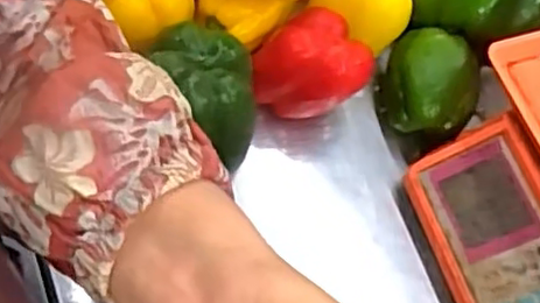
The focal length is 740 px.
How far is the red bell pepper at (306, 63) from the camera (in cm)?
60.5
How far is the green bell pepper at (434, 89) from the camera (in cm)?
61.6
